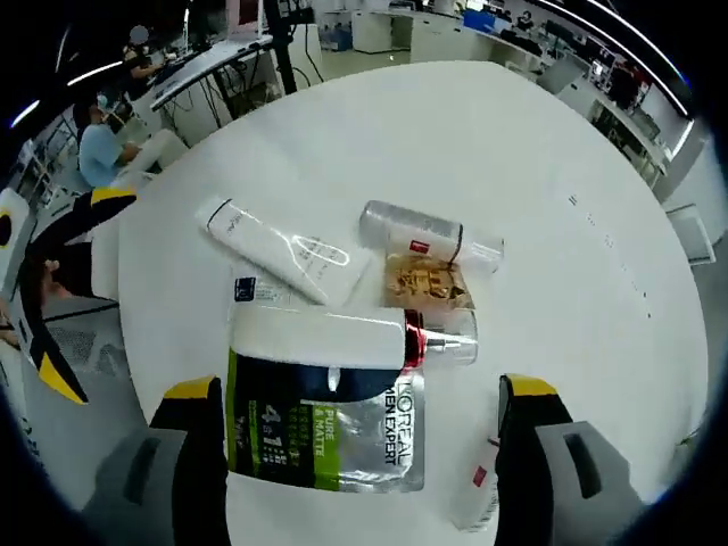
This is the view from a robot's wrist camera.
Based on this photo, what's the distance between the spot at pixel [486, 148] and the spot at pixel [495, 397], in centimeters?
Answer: Approximately 30.3 centimeters.
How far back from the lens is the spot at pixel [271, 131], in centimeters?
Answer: Its depth is about 30.3 centimeters.
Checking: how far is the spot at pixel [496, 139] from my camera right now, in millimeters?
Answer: Depth: 278 millimeters.
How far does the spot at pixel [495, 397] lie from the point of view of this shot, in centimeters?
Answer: Around 15.0 centimeters.
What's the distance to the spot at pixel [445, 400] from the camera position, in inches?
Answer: About 6.1 inches from the camera.
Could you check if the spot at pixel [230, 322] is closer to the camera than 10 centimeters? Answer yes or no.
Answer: no
